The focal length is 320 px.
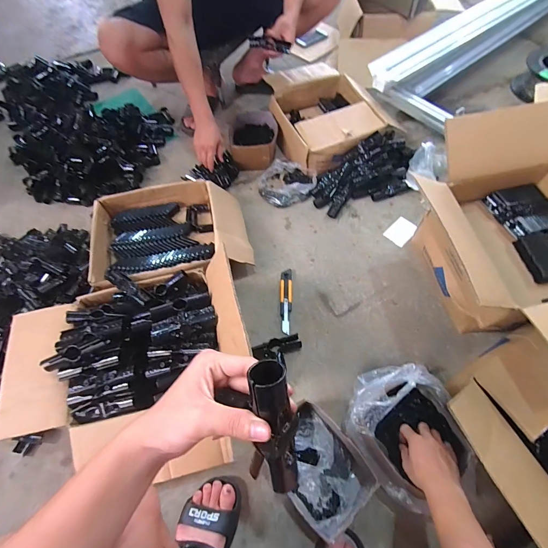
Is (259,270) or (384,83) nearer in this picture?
(259,270)

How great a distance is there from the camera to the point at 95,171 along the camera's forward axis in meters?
1.042

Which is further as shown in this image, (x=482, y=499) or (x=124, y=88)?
(x=124, y=88)

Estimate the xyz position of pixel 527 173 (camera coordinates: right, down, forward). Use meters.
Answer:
(0.598, -0.236, 0.743)

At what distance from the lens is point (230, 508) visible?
63.4 centimetres

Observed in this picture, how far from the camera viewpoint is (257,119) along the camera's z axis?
1154mm

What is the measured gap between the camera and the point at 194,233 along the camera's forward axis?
933mm

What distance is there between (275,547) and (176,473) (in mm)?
245

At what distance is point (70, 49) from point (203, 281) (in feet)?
5.154

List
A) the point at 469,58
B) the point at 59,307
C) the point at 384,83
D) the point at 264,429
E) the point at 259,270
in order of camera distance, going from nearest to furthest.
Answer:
the point at 264,429 < the point at 59,307 < the point at 259,270 < the point at 384,83 < the point at 469,58

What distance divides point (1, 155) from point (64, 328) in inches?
37.28

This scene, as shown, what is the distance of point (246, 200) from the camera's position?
3.443 ft

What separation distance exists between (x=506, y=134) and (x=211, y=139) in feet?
2.552

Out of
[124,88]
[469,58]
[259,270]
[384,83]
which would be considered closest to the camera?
[259,270]

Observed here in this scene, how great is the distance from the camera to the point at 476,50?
1.203 m

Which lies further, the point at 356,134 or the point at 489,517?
the point at 356,134

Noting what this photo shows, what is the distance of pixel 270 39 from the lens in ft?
3.158

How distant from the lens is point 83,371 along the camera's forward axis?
0.635 metres

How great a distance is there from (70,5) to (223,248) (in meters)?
2.109

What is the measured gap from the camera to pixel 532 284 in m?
0.691

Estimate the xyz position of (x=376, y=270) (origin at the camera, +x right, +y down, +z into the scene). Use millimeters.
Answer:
(296, -10, 910)

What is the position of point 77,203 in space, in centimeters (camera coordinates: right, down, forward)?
(-66.1, -23.8, 105.5)

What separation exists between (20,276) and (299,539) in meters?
0.931
